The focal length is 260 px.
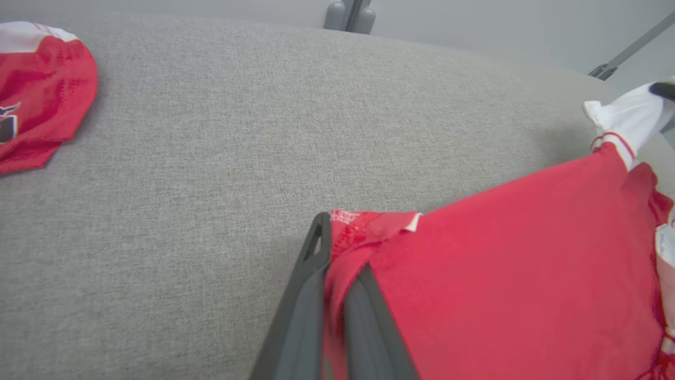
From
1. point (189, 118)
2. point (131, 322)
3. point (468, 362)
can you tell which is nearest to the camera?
point (131, 322)

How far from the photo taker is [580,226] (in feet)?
0.680

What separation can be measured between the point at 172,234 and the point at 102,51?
16.4 cm

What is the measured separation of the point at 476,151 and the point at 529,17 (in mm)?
697

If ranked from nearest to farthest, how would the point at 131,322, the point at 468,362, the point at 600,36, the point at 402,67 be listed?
1. the point at 131,322
2. the point at 468,362
3. the point at 402,67
4. the point at 600,36

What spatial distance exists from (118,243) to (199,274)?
0.045 metres

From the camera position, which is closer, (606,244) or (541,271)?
(541,271)

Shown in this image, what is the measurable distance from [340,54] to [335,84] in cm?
5.2

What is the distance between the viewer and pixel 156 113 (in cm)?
17.0

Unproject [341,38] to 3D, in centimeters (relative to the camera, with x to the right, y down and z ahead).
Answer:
(0.4, -17.5, 27.8)

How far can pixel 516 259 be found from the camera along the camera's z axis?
18.0 centimetres

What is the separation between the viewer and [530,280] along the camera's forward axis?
0.581 ft

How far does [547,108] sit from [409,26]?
43.3cm

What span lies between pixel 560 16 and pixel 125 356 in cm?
104.1

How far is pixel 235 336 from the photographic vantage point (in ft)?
0.418

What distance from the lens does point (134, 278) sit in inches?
4.98

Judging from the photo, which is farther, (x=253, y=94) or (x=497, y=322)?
(x=253, y=94)

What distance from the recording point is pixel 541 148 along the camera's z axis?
10.42 inches

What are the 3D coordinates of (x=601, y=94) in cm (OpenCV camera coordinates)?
(43.1, -17.1, 40.1)

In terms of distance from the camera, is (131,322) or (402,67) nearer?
(131,322)

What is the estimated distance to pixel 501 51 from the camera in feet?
2.367

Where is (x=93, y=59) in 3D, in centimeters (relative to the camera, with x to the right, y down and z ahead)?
(-16.7, -9.5, 16.6)

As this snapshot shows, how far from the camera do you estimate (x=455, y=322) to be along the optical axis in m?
0.153
